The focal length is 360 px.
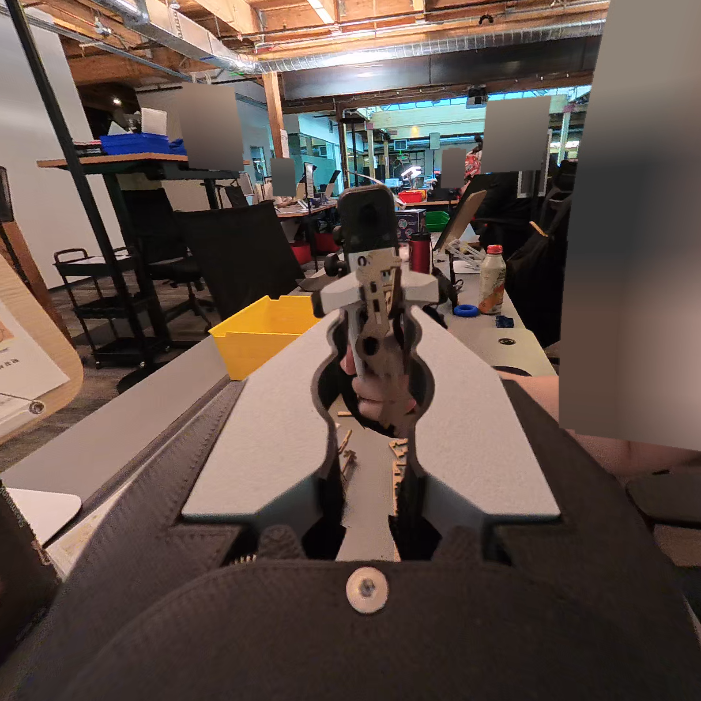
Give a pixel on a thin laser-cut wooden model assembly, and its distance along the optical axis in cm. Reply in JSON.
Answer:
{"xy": [379, 322], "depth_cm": 14.7}

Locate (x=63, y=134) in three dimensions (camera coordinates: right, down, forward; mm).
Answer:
(-1207, -922, 1601)

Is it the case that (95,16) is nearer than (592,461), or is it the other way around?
(592,461)

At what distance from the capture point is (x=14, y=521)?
29.9 cm

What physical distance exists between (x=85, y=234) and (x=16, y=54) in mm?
1880

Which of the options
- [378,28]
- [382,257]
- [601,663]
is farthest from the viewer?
[378,28]

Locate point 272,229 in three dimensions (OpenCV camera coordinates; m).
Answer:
(-0.285, -0.462, 1.369)

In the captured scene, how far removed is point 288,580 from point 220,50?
6519 millimetres

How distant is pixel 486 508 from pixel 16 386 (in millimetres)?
455

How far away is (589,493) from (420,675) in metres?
0.044

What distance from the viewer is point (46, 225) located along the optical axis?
439.6 cm

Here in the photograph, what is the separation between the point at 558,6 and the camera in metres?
4.106

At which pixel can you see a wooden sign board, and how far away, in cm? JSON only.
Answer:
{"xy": [54, 346], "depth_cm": 40.9}

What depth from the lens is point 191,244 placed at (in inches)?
42.67

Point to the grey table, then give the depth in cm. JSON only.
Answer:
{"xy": [115, 437], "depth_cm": 55.4}

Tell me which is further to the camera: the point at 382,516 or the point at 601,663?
the point at 382,516

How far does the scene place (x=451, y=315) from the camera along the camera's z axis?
97.7 centimetres

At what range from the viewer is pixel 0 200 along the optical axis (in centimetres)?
215.9

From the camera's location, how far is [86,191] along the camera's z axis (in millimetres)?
1707

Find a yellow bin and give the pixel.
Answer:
[267,331]

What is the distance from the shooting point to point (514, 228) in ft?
5.834
